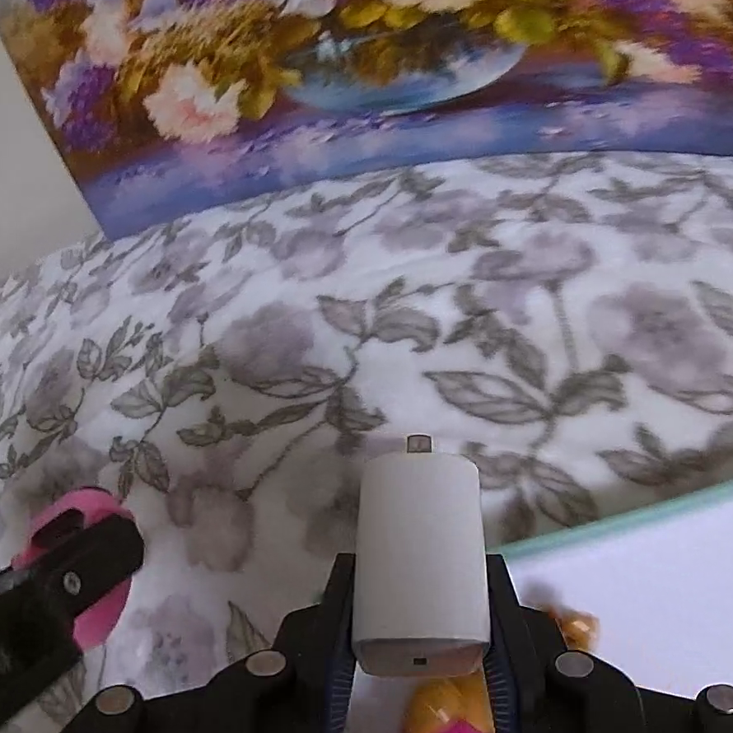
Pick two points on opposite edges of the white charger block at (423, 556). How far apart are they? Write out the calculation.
True size ≈ 2.5 cm
Edge pixels: (357, 556), (484, 556)
Size in pixels = 484 − 357 = 127 px
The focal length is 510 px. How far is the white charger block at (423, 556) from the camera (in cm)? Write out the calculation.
Distance from the camera = focal length × true size / size in pixels = 510 × 2.5 / 127 = 10.0 cm
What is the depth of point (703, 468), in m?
0.195
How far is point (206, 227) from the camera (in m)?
0.358
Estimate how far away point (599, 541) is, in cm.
18.0
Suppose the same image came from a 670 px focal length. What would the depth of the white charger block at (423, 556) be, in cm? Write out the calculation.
Distance from the camera = focal length × true size / size in pixels = 670 × 2.5 / 127 = 13.2 cm
